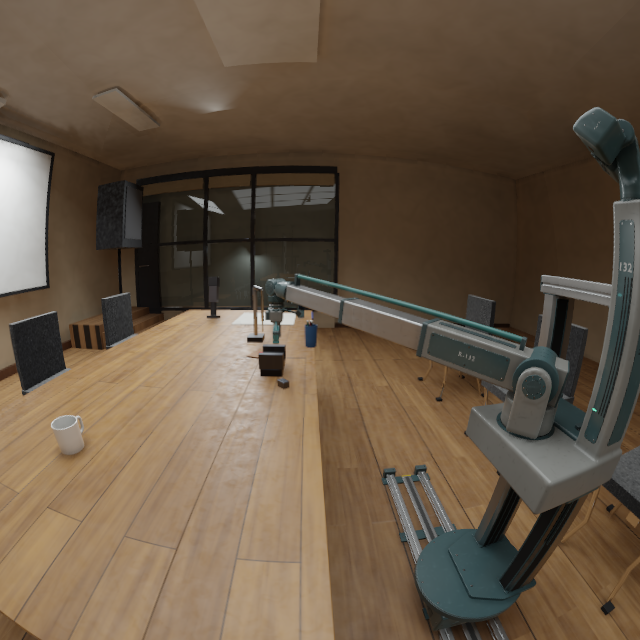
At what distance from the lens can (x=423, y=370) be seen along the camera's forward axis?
3467 millimetres

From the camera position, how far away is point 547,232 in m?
4.53

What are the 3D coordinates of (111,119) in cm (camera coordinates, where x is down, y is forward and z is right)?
(-269.3, 280.5, -280.0)

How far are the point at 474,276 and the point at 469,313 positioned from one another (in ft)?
10.72

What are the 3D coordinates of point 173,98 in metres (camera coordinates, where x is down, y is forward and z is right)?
(-2.655, 2.697, -1.756)

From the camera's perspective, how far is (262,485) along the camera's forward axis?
0.65m

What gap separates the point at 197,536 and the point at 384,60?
3507 mm

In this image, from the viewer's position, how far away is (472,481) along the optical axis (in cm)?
152.9

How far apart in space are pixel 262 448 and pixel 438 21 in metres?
3.02

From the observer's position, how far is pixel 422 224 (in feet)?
17.90

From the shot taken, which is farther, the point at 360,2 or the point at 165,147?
the point at 165,147

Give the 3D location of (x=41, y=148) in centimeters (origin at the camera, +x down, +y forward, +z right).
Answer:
(-228.6, 239.3, -371.3)

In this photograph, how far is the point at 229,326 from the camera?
7.573 feet

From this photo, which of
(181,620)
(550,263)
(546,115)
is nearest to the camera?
(181,620)

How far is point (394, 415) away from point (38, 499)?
95.47 inches

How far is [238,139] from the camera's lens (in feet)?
14.17

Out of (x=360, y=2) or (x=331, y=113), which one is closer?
(x=360, y=2)

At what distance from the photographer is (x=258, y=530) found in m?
0.51

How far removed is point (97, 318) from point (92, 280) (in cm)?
86.6

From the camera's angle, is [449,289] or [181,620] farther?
[449,289]

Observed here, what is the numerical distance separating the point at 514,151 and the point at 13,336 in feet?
21.39

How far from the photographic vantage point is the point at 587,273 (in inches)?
141.80

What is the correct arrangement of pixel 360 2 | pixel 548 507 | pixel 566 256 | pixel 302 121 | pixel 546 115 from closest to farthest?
pixel 548 507
pixel 360 2
pixel 546 115
pixel 302 121
pixel 566 256
